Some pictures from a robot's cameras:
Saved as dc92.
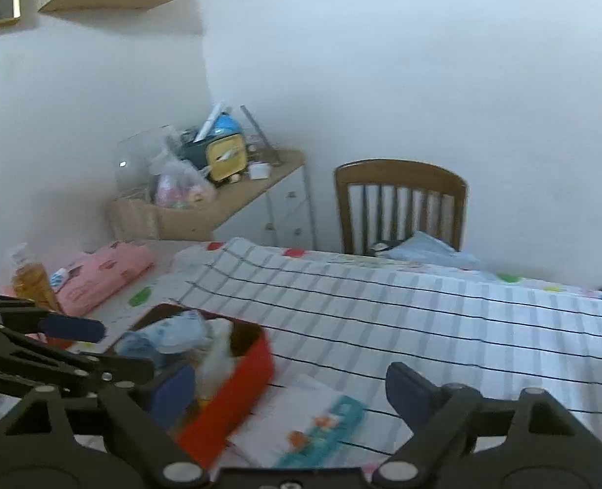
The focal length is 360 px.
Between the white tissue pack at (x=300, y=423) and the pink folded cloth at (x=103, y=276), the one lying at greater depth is the pink folded cloth.
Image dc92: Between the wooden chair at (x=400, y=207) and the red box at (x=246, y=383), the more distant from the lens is the wooden chair.
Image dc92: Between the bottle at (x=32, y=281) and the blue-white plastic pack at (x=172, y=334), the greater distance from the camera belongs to the bottle.
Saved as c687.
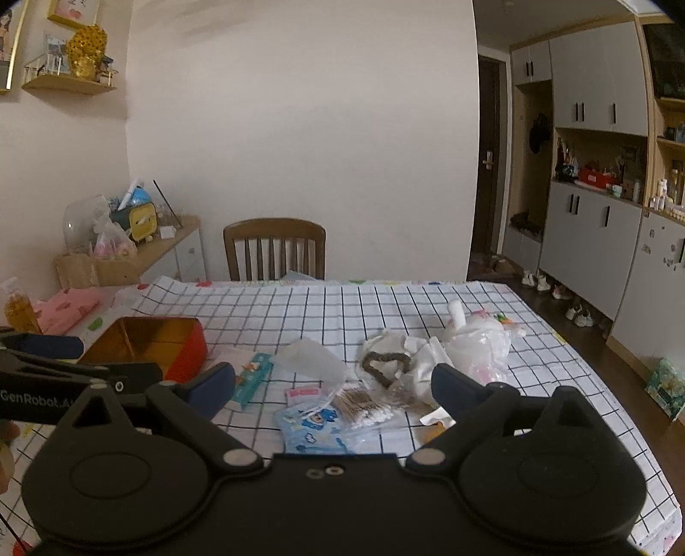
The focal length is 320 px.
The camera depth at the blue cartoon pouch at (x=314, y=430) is 35.4cm.
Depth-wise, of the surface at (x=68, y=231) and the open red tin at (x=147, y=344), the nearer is the open red tin at (x=147, y=344).
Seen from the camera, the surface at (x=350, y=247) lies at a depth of 143.3cm.
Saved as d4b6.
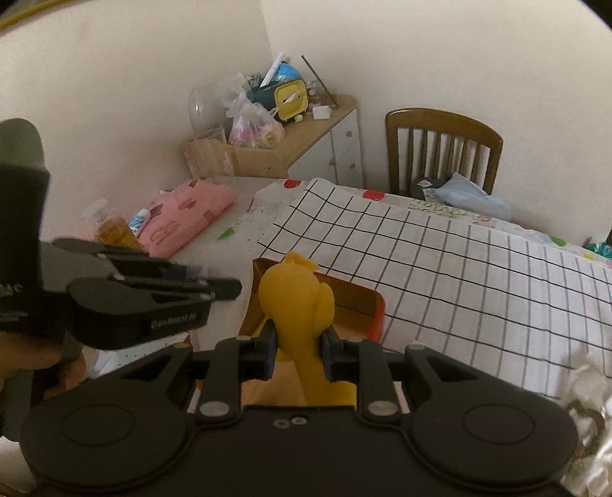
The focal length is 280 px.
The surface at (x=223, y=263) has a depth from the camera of 47.3cm.
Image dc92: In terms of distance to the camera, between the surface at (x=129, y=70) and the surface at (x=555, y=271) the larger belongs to the surface at (x=555, y=271).
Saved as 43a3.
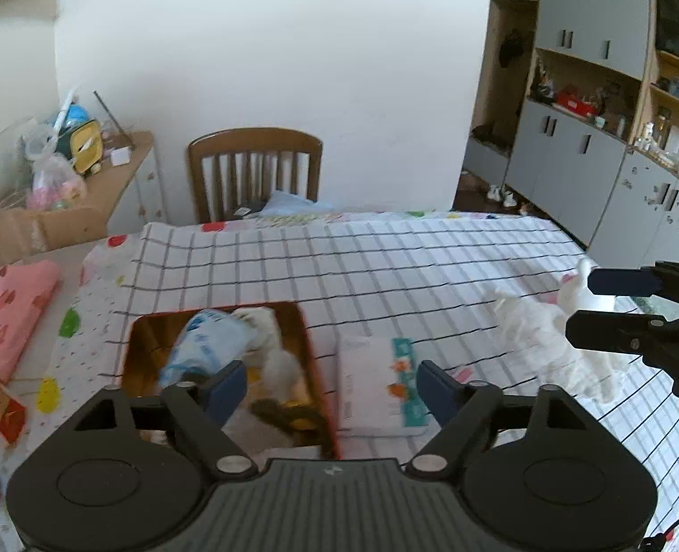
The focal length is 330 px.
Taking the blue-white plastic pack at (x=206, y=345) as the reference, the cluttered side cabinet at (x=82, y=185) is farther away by 33.2cm.
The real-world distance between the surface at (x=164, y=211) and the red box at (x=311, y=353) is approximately 107.2cm.
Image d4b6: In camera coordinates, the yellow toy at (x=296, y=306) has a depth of 13.4cm.
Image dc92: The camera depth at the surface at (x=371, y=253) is 118.5cm.
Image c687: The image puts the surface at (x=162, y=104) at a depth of 107.7cm.
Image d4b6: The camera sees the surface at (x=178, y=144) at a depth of 74.8cm.
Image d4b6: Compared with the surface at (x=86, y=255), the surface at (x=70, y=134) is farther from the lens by 30.6cm.
